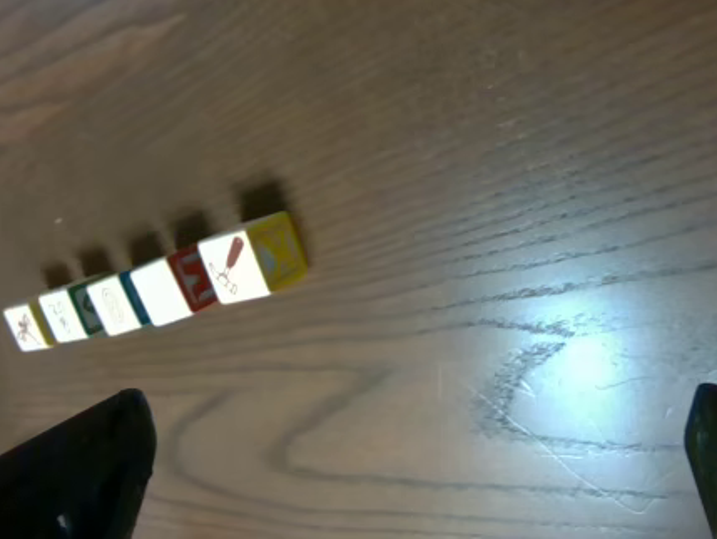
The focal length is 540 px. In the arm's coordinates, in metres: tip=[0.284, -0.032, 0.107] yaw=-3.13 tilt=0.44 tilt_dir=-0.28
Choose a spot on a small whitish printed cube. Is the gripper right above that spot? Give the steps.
Small whitish printed cube: pixel (30, 330)
Spot straight below the gripper: (544, 242)
Gap right in the picture ≈ -0.288 m
Gap up in the picture ≈ -0.088 m
Picture right, in the arm's axes = (cos(yaw), sin(yaw)) = (cos(-3.13), sin(-3.13)) = (-1.000, -0.012)
Picture up, in the arm's axes = (-sin(yaw), cos(yaw)) = (0.012, -1.000)
Move = gap right × picture right + gap up × picture up = -0.288 × (-1.000, -0.012) + (-0.088) × (0.012, -1.000) = (0.287, 0.091) m
Target = tip + move = (0.284, -0.032) + (0.287, 0.091) = (0.571, 0.059) m
Length of the move = √(0.287² + 0.091²) = 0.301 m
Lined up (within 0.02 m)? 0.301 ≥ 0.02, so no
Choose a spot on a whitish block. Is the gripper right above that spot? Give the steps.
Whitish block: pixel (156, 285)
Spot straight below the gripper: (544, 242)
Gap right in the picture ≈ -0.172 m
Gap up in the picture ≈ -0.037 m
Picture right, in the arm's axes = (cos(yaw), sin(yaw)) = (cos(-3.13), sin(-3.13)) = (-1.000, -0.012)
Picture up, in the arm's axes = (-sin(yaw), cos(yaw)) = (0.012, -1.000)
Move = gap right × picture right + gap up × picture up = -0.172 × (-1.000, -0.012) + (-0.037) × (0.012, -1.000) = (0.172, 0.039) m
Target = tip + move = (0.284, -0.032) + (0.172, 0.039) = (0.456, 0.007) m
Length of the move = √(0.172² + 0.039²) = 0.176 m
Lined up (within 0.02 m)? 0.176 ≥ 0.02, so no
